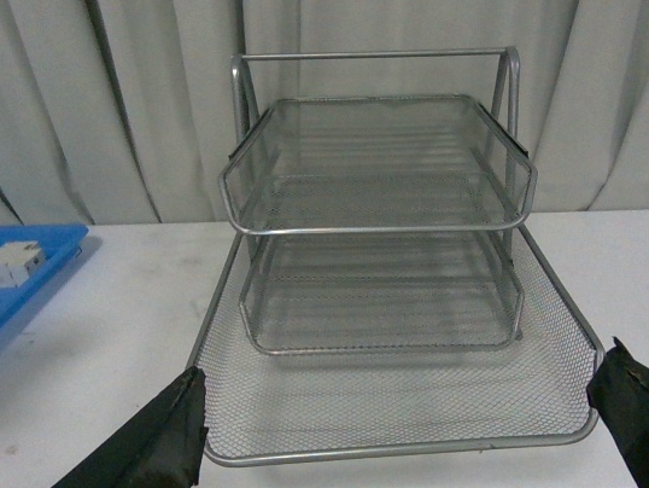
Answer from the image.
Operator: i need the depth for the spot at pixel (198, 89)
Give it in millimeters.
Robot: 637 millimeters.
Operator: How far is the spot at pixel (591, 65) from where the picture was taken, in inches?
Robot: 24.0 inches.
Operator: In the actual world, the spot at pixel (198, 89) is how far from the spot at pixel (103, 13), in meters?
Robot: 0.137 meters.
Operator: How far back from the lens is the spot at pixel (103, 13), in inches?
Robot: 23.6 inches.
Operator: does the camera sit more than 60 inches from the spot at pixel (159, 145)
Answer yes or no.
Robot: No.
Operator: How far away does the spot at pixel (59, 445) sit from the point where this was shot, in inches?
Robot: 16.4 inches.
